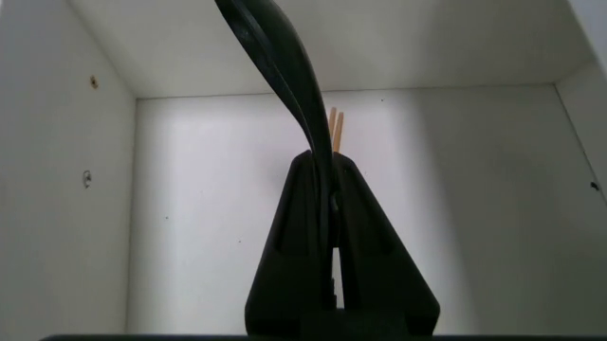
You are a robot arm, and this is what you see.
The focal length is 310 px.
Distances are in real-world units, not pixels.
How much distance lies between the spot at pixel <553, 105> and the spot at pixel <238, 279>, point to point?
31.6 centimetres.

Based on this photo, what's the distance between the spot at pixel <591, 145> and the spot at pixel <206, 311>?
34.2 centimetres.

What's the distance from my viewpoint to the spot at pixel <142, 140>?
25.9 centimetres.

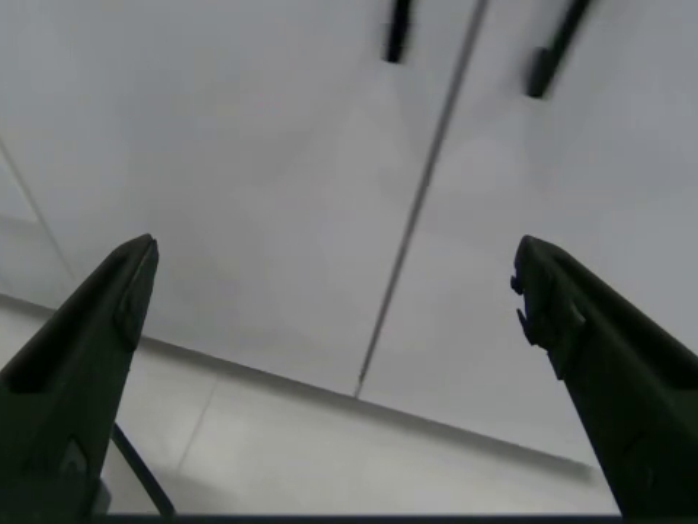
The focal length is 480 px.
How much distance lies between the spot at pixel <355, 494> and the spot at pixel <358, 451>, point to point?
5.6 centimetres.

Based on this photo, what's the distance between the spot at pixel <351, 66> and the spot at pixel <679, 389>?
26.0 centimetres.

What's the distance from my viewpoint to the spot at pixel <500, 57>?
27.3 centimetres.

